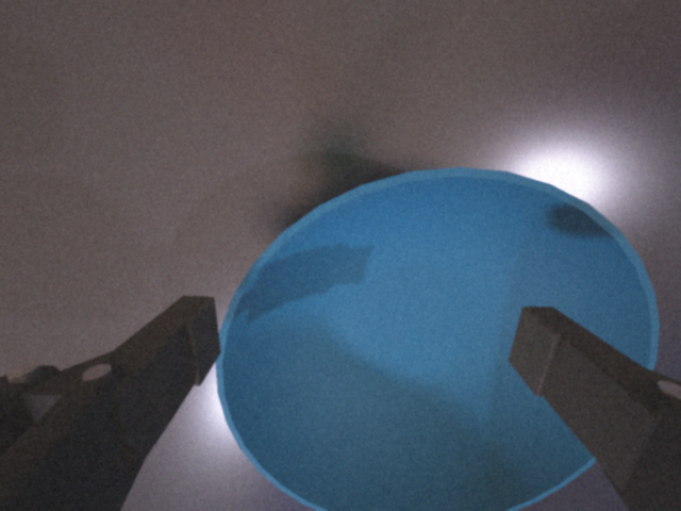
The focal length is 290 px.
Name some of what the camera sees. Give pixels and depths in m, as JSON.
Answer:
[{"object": "bowl", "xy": [422, 342], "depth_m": 0.183}]

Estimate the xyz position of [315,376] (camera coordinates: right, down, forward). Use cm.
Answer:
(-1.5, 7.4, 17.9)

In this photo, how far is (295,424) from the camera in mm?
167

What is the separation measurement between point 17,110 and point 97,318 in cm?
11.7

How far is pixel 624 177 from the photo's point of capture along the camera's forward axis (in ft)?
0.508

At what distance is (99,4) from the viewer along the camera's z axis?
0.130 m

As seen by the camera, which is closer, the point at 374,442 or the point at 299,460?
the point at 299,460

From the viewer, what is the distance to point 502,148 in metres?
0.150

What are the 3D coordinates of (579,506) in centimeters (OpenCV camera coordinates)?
(19.5, 20.5, 23.8)

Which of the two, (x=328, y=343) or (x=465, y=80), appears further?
(x=328, y=343)

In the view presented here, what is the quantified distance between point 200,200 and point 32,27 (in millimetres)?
102

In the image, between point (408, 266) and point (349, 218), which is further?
point (408, 266)

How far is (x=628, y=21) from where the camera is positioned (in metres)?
0.133

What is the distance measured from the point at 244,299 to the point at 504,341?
0.153 metres

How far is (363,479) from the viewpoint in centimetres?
17.1

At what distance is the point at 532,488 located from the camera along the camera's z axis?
6.07 inches

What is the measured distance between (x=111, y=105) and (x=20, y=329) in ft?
0.508

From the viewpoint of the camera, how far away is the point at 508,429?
17.2 cm
